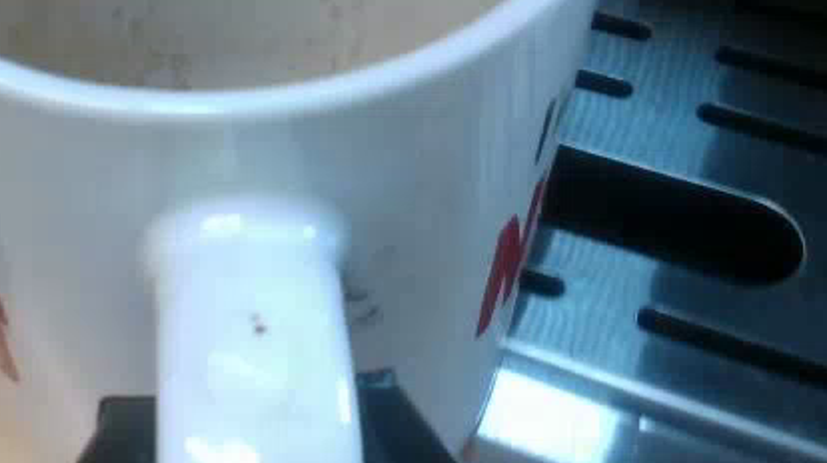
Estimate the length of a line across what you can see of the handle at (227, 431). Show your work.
Real size ~ 1.6 cm
Edges: (158, 435), (357, 426)
Size in the image = sqrt((357 - 158)**2 + (435 - 426)**2) = 199 px
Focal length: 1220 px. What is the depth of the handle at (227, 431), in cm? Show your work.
Depth = focal length * real size / size in the image = 1220 * 1.6 / 199 = 9.8 cm
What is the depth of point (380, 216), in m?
0.121
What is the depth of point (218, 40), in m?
0.190
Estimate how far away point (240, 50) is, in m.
0.190
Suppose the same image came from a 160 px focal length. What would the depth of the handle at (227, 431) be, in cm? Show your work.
Depth = focal length * real size / size in the image = 160 * 1.6 / 199 = 1.3 cm
